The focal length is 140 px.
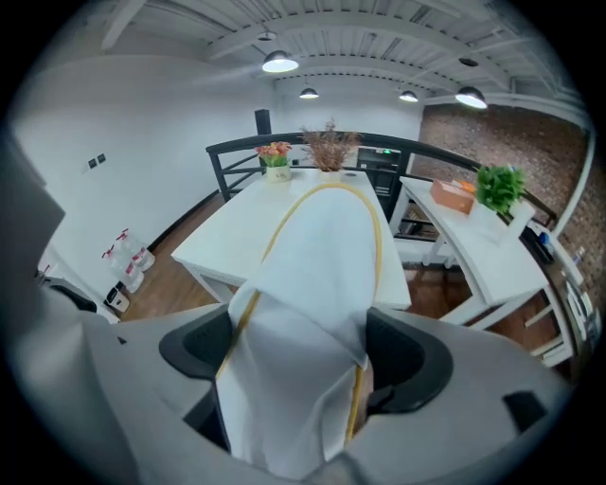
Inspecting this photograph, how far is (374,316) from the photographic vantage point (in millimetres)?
72

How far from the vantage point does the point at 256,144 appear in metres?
0.88

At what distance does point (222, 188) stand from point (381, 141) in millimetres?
1330

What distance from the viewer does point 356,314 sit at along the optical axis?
8.2cm

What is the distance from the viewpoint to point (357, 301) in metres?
0.09

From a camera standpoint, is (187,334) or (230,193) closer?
(187,334)

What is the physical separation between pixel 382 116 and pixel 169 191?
21.238 feet

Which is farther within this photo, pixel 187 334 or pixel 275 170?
pixel 275 170

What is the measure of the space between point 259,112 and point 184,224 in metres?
2.12

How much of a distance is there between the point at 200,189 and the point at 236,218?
2.72m

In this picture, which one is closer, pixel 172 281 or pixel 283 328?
pixel 283 328

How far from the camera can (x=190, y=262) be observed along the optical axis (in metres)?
0.33

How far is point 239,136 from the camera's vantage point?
10.053 ft

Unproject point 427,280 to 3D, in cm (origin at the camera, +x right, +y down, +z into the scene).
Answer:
(116.8, 38.3, 102.5)

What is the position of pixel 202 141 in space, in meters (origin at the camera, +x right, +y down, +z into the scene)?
(-1.885, -1.884, 2.121)

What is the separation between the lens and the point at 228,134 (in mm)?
2717

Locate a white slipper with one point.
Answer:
(322, 247)

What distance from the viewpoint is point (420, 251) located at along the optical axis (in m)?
1.16
